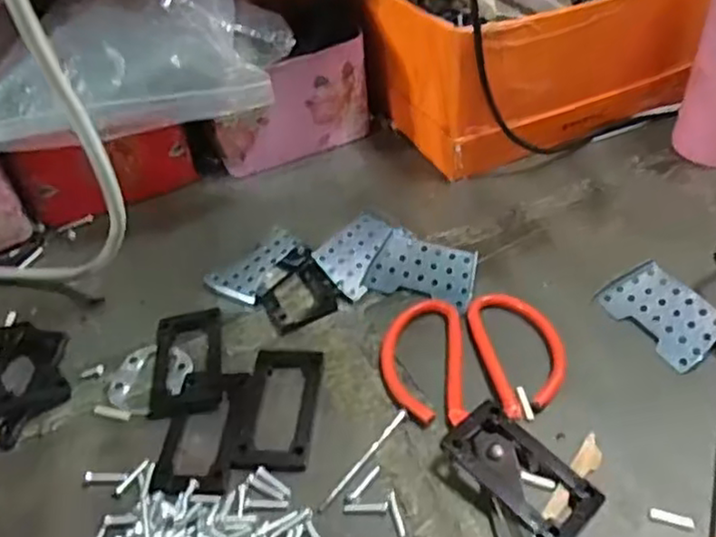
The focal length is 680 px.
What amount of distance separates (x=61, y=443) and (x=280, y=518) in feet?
0.467

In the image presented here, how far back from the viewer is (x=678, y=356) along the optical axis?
1.307ft

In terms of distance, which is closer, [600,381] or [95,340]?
[600,381]

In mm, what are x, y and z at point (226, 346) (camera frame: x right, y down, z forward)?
(-84, 50, 433)

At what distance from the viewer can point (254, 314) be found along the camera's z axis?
452 millimetres

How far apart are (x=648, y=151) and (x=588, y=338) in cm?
21.7

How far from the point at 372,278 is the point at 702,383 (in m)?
0.208

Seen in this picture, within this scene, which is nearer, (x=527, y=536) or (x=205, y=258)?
(x=527, y=536)

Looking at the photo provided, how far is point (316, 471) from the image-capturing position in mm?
365

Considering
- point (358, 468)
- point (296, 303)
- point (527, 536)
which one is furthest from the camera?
point (296, 303)

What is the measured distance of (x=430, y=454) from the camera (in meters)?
0.369

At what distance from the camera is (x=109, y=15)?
0.452 m

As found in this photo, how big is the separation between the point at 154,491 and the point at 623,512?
0.237 metres

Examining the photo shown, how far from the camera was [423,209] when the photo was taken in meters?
0.517

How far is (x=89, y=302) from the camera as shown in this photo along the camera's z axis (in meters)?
0.477

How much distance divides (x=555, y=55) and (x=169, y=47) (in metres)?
0.275

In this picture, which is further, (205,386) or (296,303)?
(296,303)

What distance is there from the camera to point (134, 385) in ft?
1.374

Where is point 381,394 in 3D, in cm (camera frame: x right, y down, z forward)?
(1.3, 7.3, 39.8)

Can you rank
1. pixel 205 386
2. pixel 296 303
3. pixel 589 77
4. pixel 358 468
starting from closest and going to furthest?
1. pixel 358 468
2. pixel 205 386
3. pixel 296 303
4. pixel 589 77

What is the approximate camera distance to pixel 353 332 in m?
0.437

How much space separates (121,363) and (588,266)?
31.5 centimetres

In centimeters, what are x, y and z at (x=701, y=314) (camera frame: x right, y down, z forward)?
(20.5, 2.7, 40.8)
